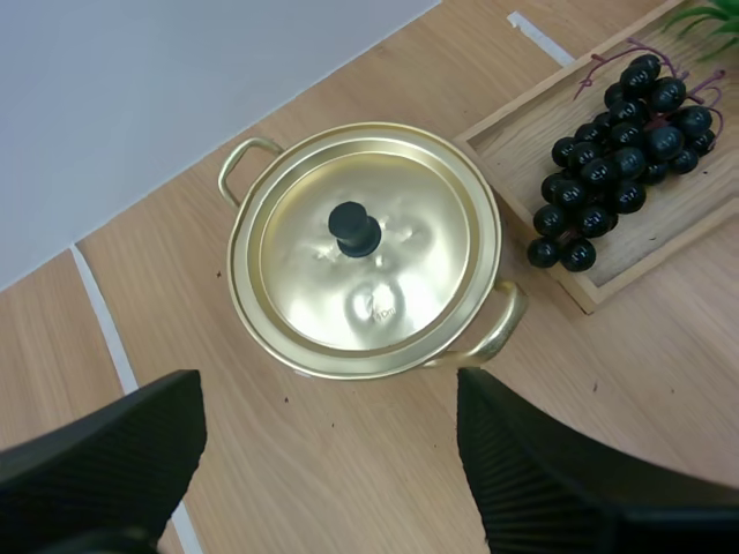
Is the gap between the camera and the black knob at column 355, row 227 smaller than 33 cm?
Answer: Yep.
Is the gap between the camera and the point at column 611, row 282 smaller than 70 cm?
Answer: Yep.
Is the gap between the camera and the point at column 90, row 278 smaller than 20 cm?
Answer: Nope.
